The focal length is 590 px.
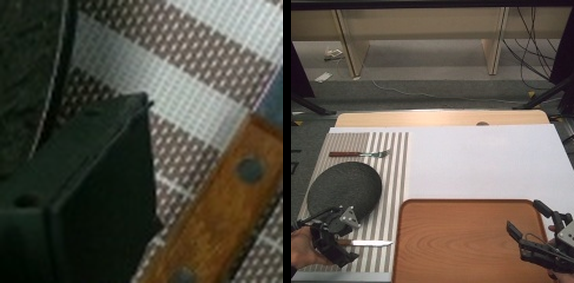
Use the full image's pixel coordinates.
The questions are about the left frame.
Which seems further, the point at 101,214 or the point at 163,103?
the point at 163,103

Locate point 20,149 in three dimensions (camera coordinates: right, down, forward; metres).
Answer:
(-0.022, 0.001, 0.125)

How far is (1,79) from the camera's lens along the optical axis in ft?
0.414

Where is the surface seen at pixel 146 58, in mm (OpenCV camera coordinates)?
(1, -19, 133)

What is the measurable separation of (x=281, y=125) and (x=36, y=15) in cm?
5.3

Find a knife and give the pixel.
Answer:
[276, 141]

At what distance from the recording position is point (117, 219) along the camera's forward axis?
83mm

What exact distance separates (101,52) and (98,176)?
64mm

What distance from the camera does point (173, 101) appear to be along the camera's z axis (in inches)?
5.21

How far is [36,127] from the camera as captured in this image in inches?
4.81

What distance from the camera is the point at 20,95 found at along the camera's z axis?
4.86 inches

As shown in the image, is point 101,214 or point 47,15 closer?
point 101,214

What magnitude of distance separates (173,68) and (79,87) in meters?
0.022

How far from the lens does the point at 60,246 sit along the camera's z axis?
0.069 m

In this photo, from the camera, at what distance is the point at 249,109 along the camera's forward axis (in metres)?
0.126

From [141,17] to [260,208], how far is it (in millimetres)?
49

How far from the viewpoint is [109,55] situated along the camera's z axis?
13.5cm
